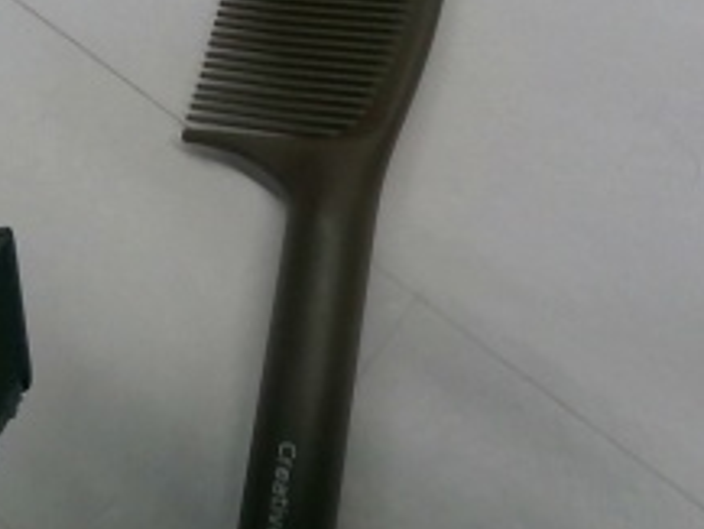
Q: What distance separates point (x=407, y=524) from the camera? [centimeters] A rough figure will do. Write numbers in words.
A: fifteen centimetres
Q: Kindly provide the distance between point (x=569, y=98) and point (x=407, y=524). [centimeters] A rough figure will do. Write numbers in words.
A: ten centimetres
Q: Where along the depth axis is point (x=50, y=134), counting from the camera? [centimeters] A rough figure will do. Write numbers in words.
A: sixteen centimetres
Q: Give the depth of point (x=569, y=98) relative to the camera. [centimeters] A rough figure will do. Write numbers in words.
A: sixteen centimetres
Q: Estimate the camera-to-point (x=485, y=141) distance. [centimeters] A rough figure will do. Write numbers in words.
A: sixteen centimetres
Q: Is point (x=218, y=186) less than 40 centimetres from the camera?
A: yes
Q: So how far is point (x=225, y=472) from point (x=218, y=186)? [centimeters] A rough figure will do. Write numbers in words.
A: six centimetres
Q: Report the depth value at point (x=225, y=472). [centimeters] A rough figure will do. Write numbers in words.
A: fifteen centimetres
